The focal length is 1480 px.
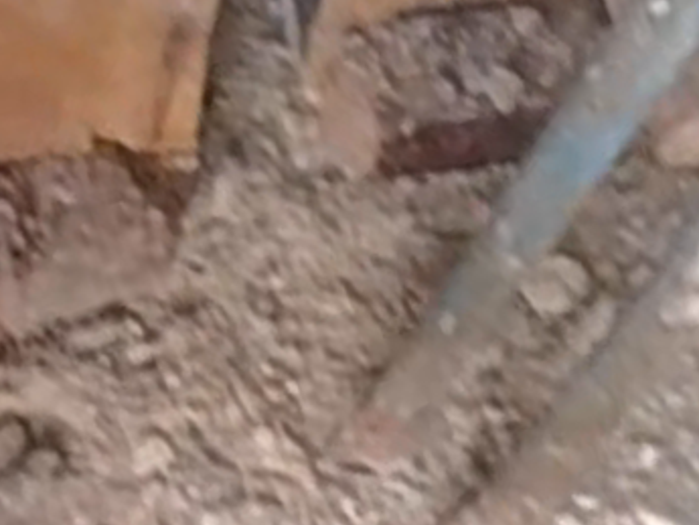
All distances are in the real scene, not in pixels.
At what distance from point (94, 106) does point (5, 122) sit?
31 mm

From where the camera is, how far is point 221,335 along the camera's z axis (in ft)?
1.913

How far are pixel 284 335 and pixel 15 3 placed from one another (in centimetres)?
17.0

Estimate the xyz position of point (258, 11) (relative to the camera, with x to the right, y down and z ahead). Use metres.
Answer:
(-0.037, -0.106, 0.633)

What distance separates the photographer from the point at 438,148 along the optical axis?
567 mm

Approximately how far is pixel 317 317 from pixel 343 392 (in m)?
0.033

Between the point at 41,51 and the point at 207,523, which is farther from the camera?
the point at 207,523

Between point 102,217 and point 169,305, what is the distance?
0.203 ft

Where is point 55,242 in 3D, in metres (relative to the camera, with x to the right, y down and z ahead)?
(-0.103, -0.007, 0.536)

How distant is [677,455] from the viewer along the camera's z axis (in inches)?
20.95

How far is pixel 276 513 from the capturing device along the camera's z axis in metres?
0.552

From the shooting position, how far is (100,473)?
0.569 meters

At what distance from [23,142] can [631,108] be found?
259 millimetres

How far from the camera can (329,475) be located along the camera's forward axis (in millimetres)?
552

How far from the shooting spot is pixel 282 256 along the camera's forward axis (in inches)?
23.23

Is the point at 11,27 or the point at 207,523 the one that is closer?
the point at 11,27

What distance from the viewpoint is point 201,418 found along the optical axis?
22.42 inches

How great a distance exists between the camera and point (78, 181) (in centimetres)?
54.6

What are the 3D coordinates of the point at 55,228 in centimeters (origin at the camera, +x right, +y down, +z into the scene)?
(-10.3, -1.2, 53.9)

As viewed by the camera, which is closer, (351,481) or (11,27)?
(11,27)

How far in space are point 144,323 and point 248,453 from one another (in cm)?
6.8
